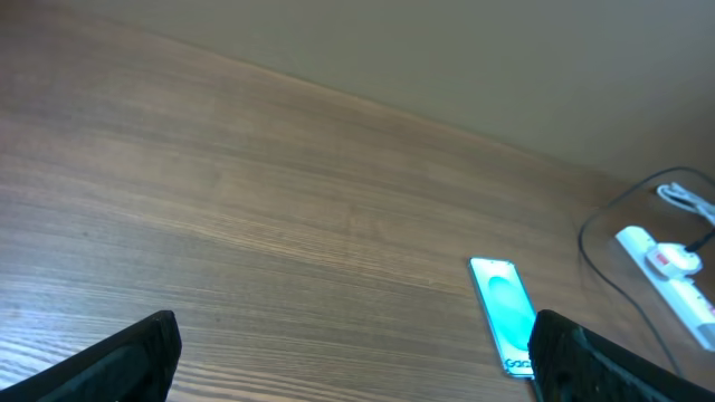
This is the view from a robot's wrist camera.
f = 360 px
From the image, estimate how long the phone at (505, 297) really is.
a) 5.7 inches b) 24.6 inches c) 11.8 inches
a

